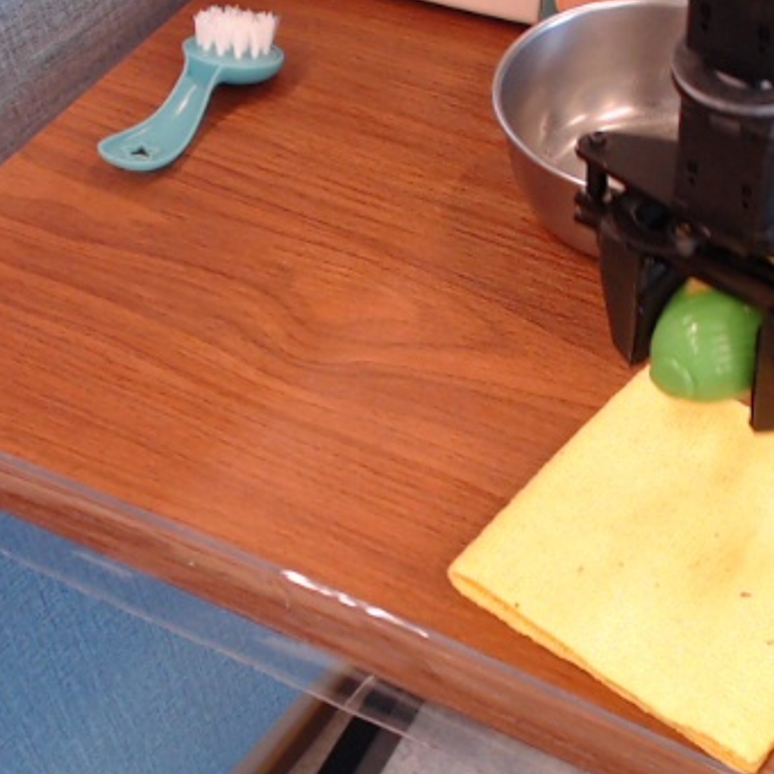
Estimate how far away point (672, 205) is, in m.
0.368
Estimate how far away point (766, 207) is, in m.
0.348
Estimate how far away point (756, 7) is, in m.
0.313
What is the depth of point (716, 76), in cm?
33.2
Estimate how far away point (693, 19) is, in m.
0.328
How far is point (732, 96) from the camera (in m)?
0.325
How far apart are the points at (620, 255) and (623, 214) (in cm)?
1.2
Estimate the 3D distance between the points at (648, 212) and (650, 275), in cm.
2.0
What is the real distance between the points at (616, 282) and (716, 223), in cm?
4.4
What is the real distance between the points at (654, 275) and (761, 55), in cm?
9.3
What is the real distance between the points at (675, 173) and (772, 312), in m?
0.045
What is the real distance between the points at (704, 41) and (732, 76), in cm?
1.0
